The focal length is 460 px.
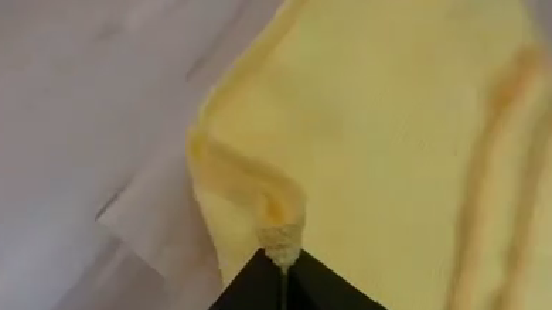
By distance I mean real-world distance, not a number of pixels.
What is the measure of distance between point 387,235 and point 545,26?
0.164 meters

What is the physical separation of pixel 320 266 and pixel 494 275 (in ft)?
0.423

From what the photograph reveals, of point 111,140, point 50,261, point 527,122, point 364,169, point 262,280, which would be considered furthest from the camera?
point 527,122

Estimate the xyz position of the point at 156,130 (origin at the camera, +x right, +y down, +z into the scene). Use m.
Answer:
(-0.044, -0.009, 0.164)

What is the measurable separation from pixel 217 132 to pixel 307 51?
0.058 m

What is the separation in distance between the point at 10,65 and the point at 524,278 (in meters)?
0.215

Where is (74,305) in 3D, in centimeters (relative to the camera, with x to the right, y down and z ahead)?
(-6.2, 4.6, 13.4)

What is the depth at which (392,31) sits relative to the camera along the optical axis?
220mm

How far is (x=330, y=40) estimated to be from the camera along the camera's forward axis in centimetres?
20.7

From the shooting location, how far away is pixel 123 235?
0.147 metres

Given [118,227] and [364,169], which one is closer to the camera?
[118,227]

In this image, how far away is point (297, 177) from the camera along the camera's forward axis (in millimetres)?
176

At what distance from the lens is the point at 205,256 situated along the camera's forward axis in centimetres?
15.4

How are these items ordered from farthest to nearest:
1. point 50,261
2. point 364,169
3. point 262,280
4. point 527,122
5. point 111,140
point 527,122, point 364,169, point 111,140, point 50,261, point 262,280

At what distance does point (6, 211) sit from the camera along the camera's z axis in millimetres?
137

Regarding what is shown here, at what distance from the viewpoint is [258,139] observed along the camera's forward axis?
17.7cm

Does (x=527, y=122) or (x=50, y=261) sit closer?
(x=50, y=261)

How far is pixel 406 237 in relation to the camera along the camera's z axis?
0.184 meters

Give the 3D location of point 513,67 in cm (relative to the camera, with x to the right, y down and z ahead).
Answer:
(11.5, -4.2, 23.8)

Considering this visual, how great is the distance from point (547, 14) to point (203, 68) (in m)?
0.200

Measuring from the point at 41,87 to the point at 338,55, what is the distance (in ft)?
0.397

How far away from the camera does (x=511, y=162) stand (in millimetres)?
215

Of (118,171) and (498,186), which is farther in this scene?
(498,186)
